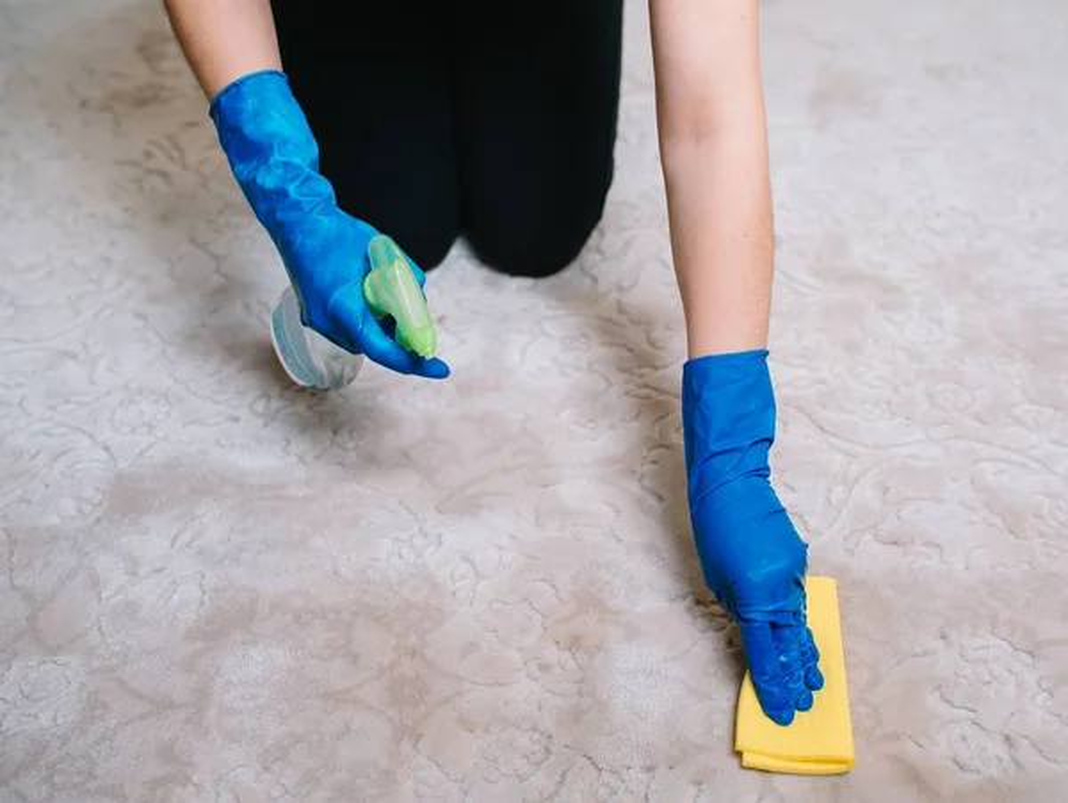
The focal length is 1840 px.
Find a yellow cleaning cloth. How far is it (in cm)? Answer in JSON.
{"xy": [814, 725], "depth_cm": 128.0}
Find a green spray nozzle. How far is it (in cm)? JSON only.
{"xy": [399, 296], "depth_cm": 128.0}
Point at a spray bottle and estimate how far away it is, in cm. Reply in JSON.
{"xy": [380, 301], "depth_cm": 129.1}
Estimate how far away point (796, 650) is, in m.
1.287
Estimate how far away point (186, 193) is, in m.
1.804
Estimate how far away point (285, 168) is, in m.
1.332
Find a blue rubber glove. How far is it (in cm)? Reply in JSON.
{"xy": [746, 524], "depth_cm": 130.0}
